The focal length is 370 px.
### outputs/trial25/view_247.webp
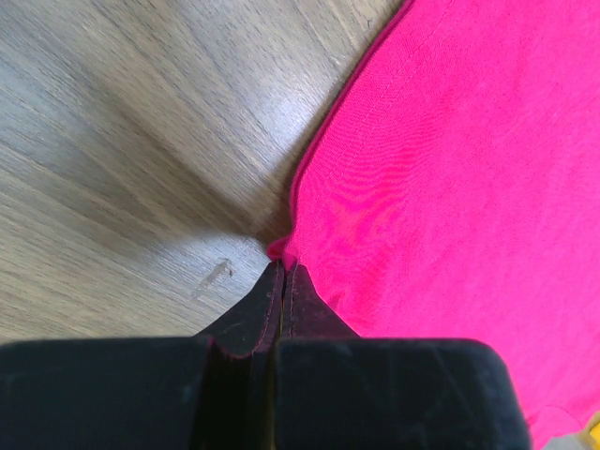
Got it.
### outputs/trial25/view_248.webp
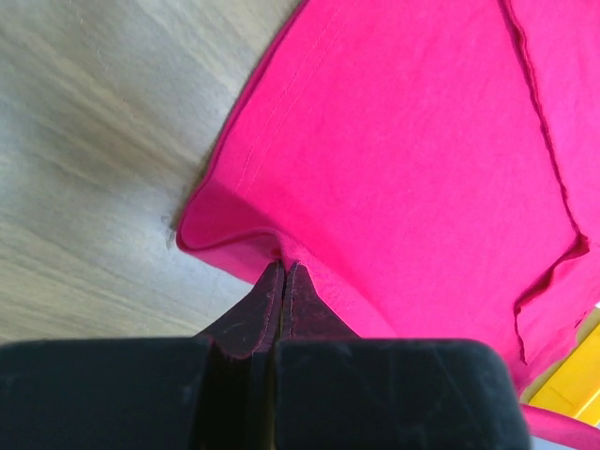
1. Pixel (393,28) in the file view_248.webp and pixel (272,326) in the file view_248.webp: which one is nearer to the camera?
pixel (272,326) in the file view_248.webp
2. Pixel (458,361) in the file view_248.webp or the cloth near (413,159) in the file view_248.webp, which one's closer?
pixel (458,361) in the file view_248.webp
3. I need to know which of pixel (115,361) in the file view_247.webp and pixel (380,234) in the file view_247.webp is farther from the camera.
pixel (380,234) in the file view_247.webp
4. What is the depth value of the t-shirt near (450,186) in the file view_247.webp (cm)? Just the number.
18.3
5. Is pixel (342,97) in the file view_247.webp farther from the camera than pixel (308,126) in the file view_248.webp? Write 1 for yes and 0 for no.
0
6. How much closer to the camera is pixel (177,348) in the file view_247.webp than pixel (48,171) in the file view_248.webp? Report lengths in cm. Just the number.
10.9
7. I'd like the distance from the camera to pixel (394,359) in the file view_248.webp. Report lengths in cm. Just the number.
3.3
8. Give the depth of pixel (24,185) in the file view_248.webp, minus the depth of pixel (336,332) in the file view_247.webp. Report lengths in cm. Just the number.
6.2
